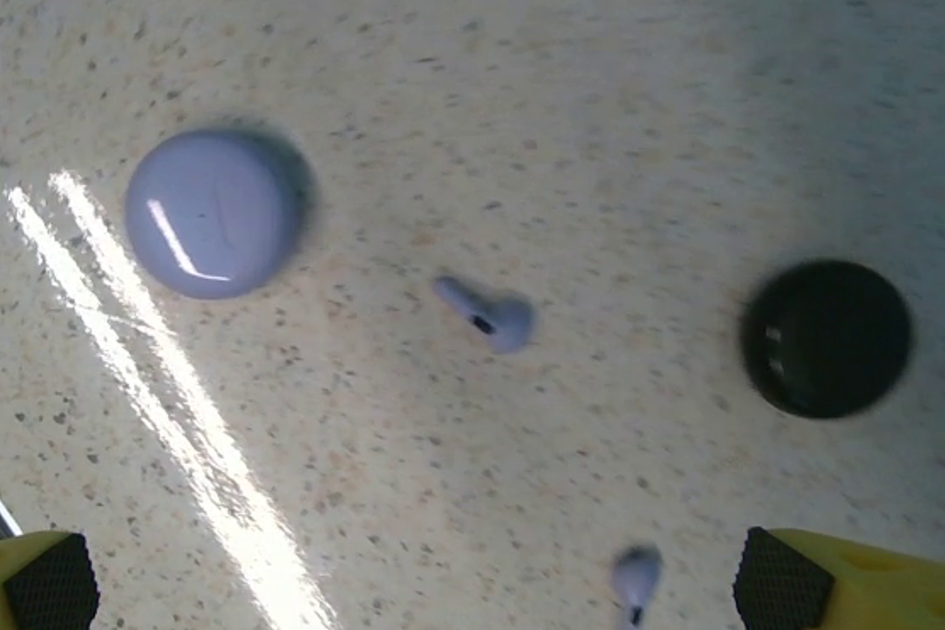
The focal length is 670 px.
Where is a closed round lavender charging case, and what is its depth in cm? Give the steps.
Location: (215, 213)
Edge pixels: (126, 213), (303, 213)
Size in the image = 303 − 126 = 177 px
Real size ≈ 5.0 cm
Depth = focal length × real size ÷ size in the image = 670 × 5.0 ÷ 177 = 18.9 cm
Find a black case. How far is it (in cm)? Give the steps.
Location: (826, 338)
Edge pixels: (741, 339), (911, 339)
Size in the image = 911 − 741 = 170 px
Real size ≈ 4.8 cm
Depth = focal length × real size ÷ size in the image = 670 × 4.8 ÷ 170 = 18.9 cm
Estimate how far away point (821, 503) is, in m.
0.22
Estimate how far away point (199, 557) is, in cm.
21.9
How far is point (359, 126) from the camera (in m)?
0.20
